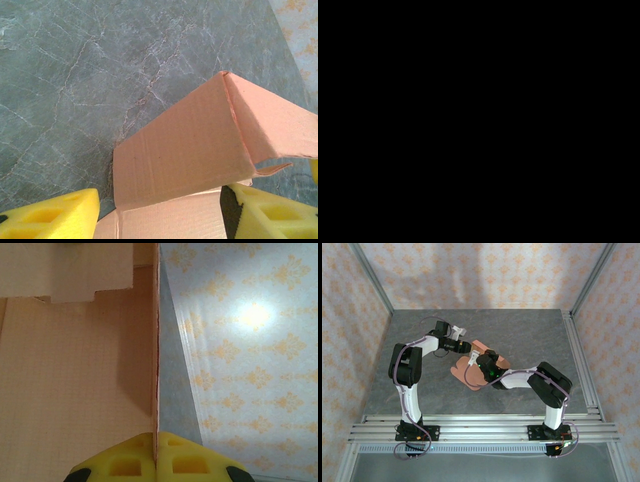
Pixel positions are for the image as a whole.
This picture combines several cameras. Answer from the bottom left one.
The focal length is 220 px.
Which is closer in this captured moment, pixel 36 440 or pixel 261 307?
pixel 36 440

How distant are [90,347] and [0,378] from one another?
59 millimetres

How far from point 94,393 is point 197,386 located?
1.503 feet

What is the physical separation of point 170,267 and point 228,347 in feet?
0.698

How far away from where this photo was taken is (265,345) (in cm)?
45.7

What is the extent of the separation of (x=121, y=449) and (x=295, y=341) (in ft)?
1.527

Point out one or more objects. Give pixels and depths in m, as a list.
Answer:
- upright paper box (69, 373): 0.125 m

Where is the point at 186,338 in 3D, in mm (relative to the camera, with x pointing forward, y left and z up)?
(503, -63, 55)

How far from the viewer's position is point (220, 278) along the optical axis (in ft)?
1.376

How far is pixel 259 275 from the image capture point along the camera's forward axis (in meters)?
0.398

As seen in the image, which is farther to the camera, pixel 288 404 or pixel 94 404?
pixel 288 404

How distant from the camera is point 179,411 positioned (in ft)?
1.527

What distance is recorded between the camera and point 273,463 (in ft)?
1.996

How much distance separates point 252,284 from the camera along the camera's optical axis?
409 millimetres

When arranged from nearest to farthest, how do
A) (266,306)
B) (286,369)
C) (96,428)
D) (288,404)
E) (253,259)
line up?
(96,428) → (253,259) → (266,306) → (286,369) → (288,404)

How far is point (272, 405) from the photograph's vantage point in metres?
0.522

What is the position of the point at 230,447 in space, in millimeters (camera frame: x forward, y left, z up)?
(628, -206, -245)

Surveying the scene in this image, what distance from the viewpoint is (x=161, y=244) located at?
0.420 m
